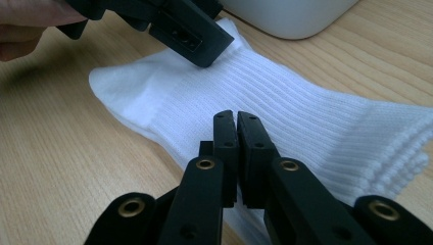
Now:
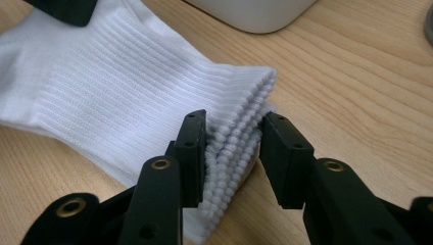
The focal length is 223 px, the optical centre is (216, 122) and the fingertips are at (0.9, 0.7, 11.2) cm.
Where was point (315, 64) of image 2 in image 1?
[348, 73]
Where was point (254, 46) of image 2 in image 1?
[285, 52]
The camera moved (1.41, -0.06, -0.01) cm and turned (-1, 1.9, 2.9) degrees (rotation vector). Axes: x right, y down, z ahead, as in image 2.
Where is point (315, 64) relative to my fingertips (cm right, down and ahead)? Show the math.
In image 1: (348, 73)
Lens distortion: small
Corrected for the turn = (348, 73) rotated by (1, -1.9, -2.9) degrees = (336, 64)
Disparity in x = 336 - 315 = 21 px
Pixels from centre = 336 - 216 = 120 px
Depth = (focal length × move right - pixels from centre × move ahead) / disparity = (223 × 1.41 - 120 × (-0.01)) / 21 = (314.43 - (-1.2)) / 21 = 315.63 / 21 = 15.0 cm
Right of the camera = (x - centre x) × depth / focal length = (315 - 216) × 15.0 / 223 = 6.7 cm
Down from the camera = (y - centre y) × depth / focal length = (64 - 122) × 15.0 / 223 = -3.9 cm
From the fingertips = (right, down, depth) - fingertips = (6.7, -3.9, 15.0) - (0.9, 0.7, 11.2) = (5.8, -4.6, 3.8) cm
If I closed now, would that point be between the fingertips? no
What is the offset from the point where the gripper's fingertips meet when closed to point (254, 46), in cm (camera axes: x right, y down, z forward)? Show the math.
In image 1: (285, 52)
Lens distortion: small
Corrected for the turn = (285, 52) rotated by (1, -1.9, -2.9) degrees = (274, 45)
Disparity in x = 274 - 254 = 20 px
Pixels from centre = 274 - 216 = 58 px
Depth = (focal length × move right - pixels from centre × move ahead) / disparity = (223 × 1.41 - 58 × (-0.01)) / 20 = (314.43 - (-0.58)) / 20 = 315.01 / 20 = 15.8 cm
Right of the camera = (x - centre x) × depth / focal length = (254 - 216) × 15.8 / 223 = 2.7 cm
Down from the camera = (y - centre y) × depth / focal length = (46 - 122) × 15.8 / 223 = -5.4 cm
From the fingertips = (right, down, depth) - fingertips = (2.7, -5.4, 15.8) - (0.9, 0.7, 11.2) = (1.8, -6.1, 4.6) cm
If I closed now, would that point be between the fingertips? no
